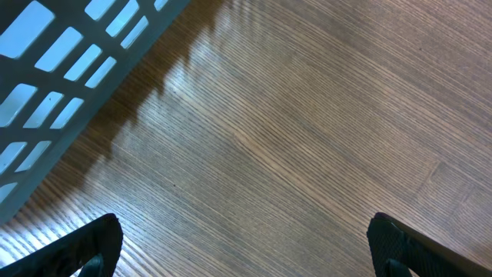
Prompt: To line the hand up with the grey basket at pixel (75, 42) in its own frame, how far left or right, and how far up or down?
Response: In the gripper's frame, pointing the fingers straight at the grey basket at pixel (75, 42) calls for a shift of 95 millimeters left and 60 millimeters up.

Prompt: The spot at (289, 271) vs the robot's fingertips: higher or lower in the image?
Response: The spot at (289, 271) is lower in the image.

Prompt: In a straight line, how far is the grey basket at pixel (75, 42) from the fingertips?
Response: The grey basket at pixel (75, 42) lies roughly 135 millimeters from the fingertips.

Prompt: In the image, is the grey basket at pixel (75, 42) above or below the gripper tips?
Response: In the image, the grey basket at pixel (75, 42) is above the gripper tips.

